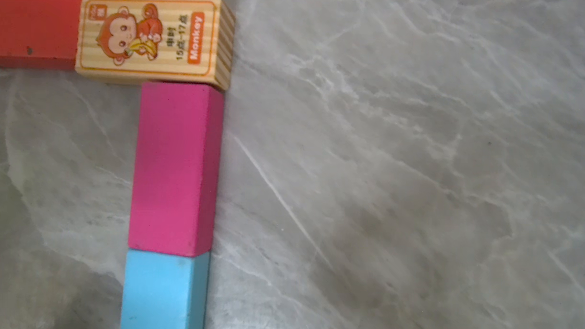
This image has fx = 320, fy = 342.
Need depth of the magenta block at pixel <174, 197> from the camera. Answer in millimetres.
about 122 mm
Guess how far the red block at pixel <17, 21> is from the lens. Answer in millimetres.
about 136 mm
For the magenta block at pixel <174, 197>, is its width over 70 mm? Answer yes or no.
no
